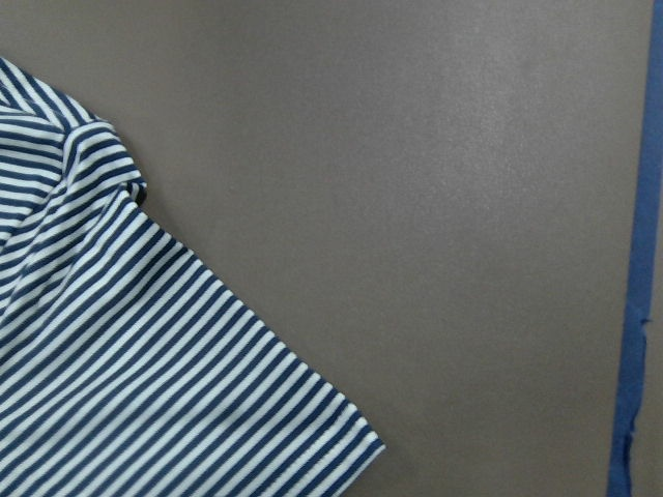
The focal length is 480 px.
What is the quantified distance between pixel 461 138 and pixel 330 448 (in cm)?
14.0

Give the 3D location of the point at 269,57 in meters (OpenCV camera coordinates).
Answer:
(-0.029, -0.087, 0.219)

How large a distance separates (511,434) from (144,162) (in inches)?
7.58

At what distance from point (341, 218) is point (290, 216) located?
0.022 meters

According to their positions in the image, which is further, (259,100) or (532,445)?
(259,100)

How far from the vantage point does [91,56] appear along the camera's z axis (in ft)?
0.734

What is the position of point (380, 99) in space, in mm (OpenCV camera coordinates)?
(21, -66, 213)

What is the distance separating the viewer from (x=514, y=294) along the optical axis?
197 mm

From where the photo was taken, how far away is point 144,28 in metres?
0.225

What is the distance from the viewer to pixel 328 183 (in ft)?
0.683

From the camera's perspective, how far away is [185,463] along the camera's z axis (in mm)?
190

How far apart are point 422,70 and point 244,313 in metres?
0.132

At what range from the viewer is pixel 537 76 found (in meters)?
0.212

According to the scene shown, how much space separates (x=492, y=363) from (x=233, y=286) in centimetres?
11.1

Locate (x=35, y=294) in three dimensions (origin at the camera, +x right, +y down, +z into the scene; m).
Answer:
(-0.124, 0.020, 0.200)

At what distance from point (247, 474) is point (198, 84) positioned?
0.554 ft

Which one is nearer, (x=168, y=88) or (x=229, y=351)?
(x=229, y=351)

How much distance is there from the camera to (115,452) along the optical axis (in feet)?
0.629

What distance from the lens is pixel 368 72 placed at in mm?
216

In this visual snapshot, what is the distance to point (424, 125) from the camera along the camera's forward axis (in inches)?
8.29
